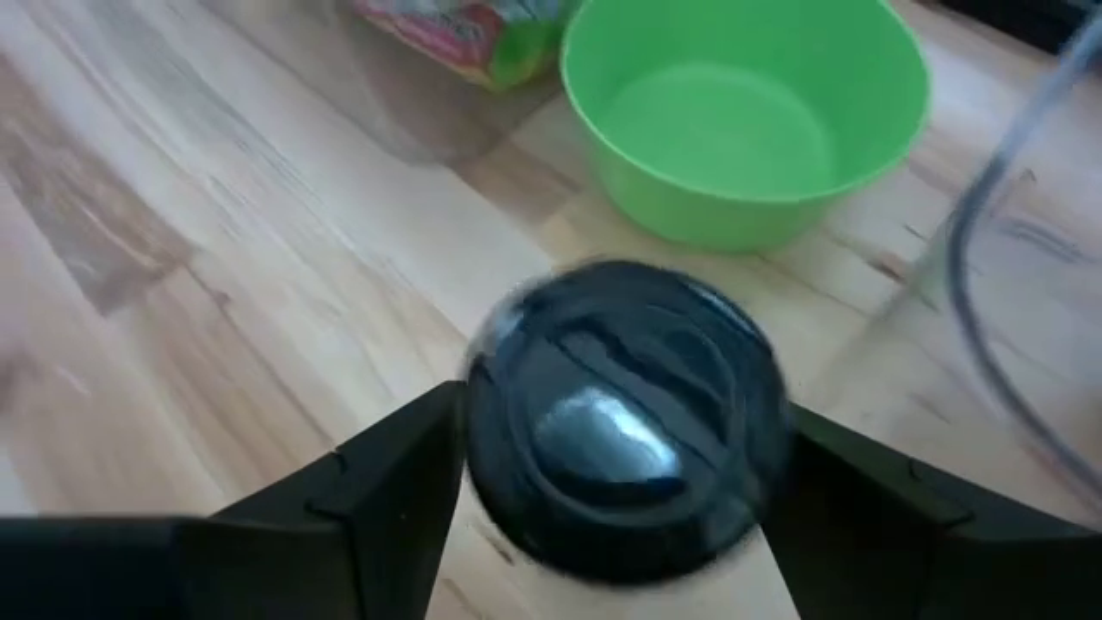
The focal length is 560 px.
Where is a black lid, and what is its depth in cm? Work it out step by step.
Pixel: (629, 403)
Endpoints: (467, 422), (789, 422)
Size in pixels = 789 - 467 = 322 px
Real size: about 4.5 cm
Distance from the camera = focal length * real size / size in pixels = 560 * 4.5 / 322 = 7.8 cm
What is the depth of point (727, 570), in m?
0.16
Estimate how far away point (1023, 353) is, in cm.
18.5
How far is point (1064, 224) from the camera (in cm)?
20.7
